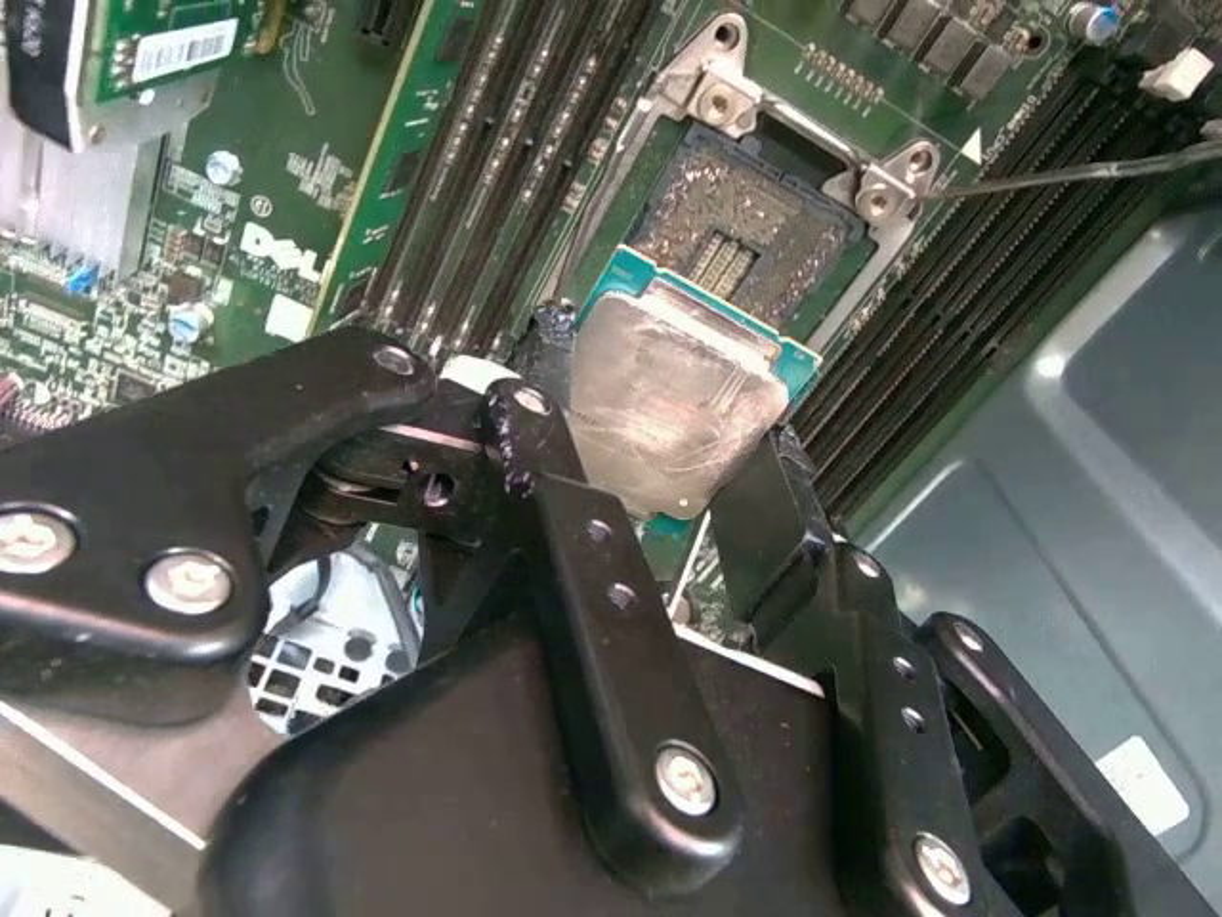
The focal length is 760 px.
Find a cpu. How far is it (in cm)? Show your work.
Position in the image: (669, 392)
Opposite edges: (573, 346), (748, 447)
Apparent size = √((748 − 573)² + (447 − 346)²) = 202 px
Actual size ≈ 4.0 cm
Depth = focal length × actual size ÷ apparent size = 760 × 4.0 ÷ 202 = 15.0 cm
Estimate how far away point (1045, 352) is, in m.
0.209
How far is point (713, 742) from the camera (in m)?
0.067
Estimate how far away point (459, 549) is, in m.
0.109
